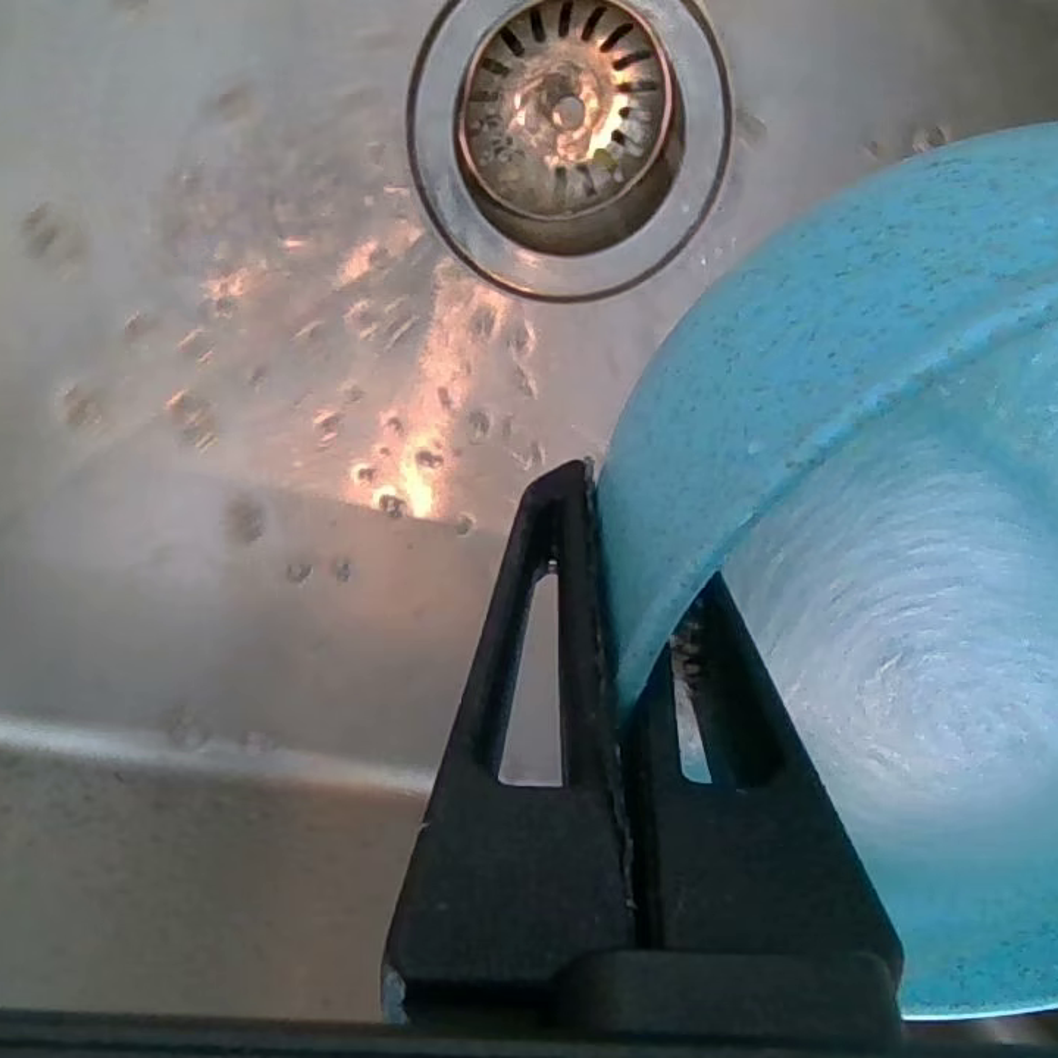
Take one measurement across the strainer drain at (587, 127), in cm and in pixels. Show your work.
Actual size ≈ 7.5 cm
Opposite edges: (460, 127), (672, 127)
Size in the image = 672 − 460 = 212 px
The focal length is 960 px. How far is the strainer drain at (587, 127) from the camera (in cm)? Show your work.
Distance from the camera = focal length × actual size / size in the image = 960 × 7.5 / 212 = 34.0 cm
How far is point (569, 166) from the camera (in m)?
0.334
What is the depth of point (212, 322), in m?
0.326
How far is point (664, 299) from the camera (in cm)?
36.0
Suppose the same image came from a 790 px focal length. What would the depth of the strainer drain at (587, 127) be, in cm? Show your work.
Distance from the camera = focal length × actual size / size in the image = 790 × 7.5 / 212 = 27.9 cm
